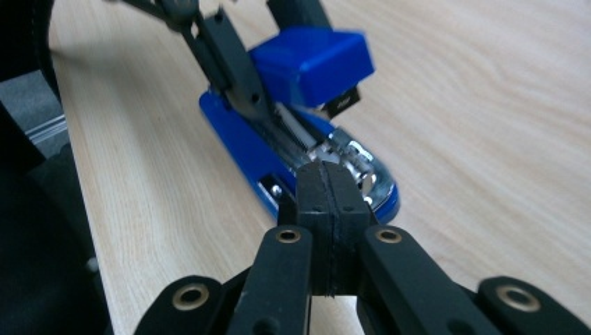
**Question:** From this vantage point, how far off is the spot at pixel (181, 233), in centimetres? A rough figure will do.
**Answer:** Around 15 centimetres.

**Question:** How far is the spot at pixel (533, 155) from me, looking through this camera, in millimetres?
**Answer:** 153 millimetres, roughly.

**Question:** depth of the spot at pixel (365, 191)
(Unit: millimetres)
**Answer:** I'd say 136 millimetres.

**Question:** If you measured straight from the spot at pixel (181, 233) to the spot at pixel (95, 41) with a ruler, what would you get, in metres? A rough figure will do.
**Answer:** Roughly 0.23 metres in a straight line.

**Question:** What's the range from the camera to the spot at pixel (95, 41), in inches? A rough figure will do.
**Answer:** The camera is 11 inches from the spot at pixel (95, 41).

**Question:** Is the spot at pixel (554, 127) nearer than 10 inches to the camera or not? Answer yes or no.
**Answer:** yes

